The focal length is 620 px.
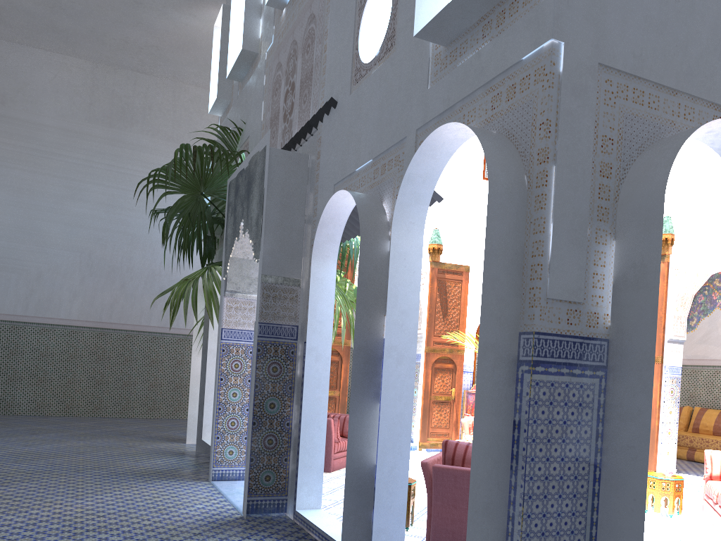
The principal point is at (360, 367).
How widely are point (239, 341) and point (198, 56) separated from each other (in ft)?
18.8

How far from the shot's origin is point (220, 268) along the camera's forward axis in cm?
566

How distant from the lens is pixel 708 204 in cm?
646

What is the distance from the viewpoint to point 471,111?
226 centimetres

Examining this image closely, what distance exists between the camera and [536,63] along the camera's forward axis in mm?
1937

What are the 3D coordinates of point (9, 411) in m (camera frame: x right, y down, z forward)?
(-4.94, 0.61, 8.68)

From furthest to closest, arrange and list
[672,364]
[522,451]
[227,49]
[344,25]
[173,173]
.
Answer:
1. [672,364]
2. [227,49]
3. [173,173]
4. [344,25]
5. [522,451]

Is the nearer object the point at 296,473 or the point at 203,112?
the point at 296,473

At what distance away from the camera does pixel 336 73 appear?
3.56m

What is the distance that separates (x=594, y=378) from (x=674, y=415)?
5.68 m

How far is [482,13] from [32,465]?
472cm

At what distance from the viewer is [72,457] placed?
5558 millimetres

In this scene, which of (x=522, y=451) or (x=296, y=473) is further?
(x=296, y=473)

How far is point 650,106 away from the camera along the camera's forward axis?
2.05 m

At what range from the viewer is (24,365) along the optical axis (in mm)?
8739

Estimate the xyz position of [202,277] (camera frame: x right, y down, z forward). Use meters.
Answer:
(-1.45, -0.83, 5.65)

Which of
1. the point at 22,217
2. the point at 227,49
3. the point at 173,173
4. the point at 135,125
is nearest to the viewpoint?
the point at 173,173

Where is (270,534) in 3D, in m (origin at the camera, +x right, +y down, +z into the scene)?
(-0.51, 0.94, 3.47)

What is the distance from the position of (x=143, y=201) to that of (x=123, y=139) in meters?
0.92

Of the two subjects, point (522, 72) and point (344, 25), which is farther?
point (344, 25)

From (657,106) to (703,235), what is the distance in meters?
5.18

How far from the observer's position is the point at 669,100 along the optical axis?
2.08 metres

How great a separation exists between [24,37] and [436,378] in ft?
23.9
